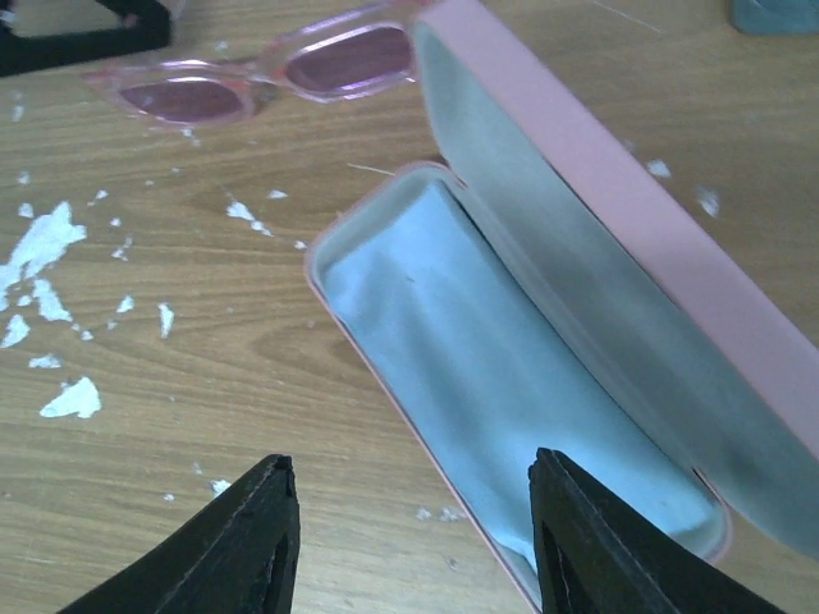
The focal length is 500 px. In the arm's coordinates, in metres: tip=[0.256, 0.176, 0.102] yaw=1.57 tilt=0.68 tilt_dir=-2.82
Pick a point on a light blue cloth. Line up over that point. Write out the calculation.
Light blue cloth: at (512, 347)
Going straight down, the gripper lands at: (472, 446)
Offset right in the picture ≈ 0.014 m
Offset up in the picture ≈ 0.034 m
Picture right, in the arm's axes = (cos(yaw), sin(yaw)) = (cos(1.57), sin(1.57)) = (0.001, 1.000)
Picture up, in the arm's axes = (-sin(yaw), cos(yaw)) = (-1.000, 0.001)
Move = offset right × picture right + offset up × picture up = 0.014 × (0.001, 1.000) + 0.034 × (-1.000, 0.001) = (-0.034, 0.014) m
New position = tip + move = (0.256, 0.176) + (-0.034, 0.014) = (0.222, 0.190) m
Distance to move = √((-0.034)² + 0.014²) = 0.037 m
Lined up to begin with (within 0.02 m)? 0.037 ≥ 0.02, so no
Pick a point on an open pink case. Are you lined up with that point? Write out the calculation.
Open pink case: at (614, 192)
Going straight down, the gripper lands at: (472, 446)
Offset right in the picture ≈ 0.041 m
Offset up in the picture ≈ 0.057 m
Picture right, in the arm's axes = (cos(yaw), sin(yaw)) = (cos(1.57), sin(1.57)) = (0.001, 1.000)
Picture up, in the arm's axes = (-sin(yaw), cos(yaw)) = (-1.000, 0.001)
Move = offset right × picture right + offset up × picture up = 0.041 × (0.001, 1.000) + 0.057 × (-1.000, 0.001) = (-0.057, 0.041) m
New position = tip + move = (0.256, 0.176) + (-0.057, 0.041) = (0.199, 0.217) m
Distance to move = √((-0.057)² + 0.041²) = 0.070 m
Lined up (within 0.02 m)? 0.070 ≥ 0.02, so no
